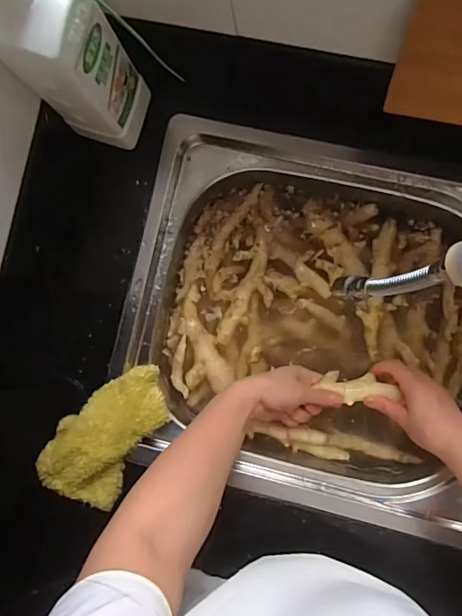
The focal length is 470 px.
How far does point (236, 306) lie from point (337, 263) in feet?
0.464

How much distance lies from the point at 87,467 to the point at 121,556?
186 millimetres

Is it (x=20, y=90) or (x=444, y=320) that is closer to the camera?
(x=20, y=90)

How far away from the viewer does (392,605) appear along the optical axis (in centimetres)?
40.2

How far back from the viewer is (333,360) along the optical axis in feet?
1.981

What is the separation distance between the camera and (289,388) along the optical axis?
1.779 ft

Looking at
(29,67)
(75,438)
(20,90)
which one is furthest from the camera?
(75,438)

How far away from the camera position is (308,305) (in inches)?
23.92

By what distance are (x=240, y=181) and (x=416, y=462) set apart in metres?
0.420

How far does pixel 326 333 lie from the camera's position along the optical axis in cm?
60.8

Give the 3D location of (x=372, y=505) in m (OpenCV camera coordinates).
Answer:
(0.160, 0.224, 0.527)

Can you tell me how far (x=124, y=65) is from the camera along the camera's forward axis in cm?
48.4

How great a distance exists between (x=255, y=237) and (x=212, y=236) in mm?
57

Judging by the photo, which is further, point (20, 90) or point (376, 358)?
point (376, 358)

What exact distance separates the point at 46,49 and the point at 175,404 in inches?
16.31

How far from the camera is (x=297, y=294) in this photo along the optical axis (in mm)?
609

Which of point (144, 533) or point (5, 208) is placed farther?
point (5, 208)

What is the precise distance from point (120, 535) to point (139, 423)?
0.570 ft

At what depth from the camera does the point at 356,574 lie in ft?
1.476

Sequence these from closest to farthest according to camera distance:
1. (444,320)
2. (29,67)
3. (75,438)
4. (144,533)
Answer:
(144,533)
(29,67)
(75,438)
(444,320)

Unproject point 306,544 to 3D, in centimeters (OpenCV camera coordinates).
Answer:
(8.5, 26.6, 52.7)

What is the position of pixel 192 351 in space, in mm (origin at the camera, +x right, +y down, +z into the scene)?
(-51, 59, 627)

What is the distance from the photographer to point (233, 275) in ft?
2.020
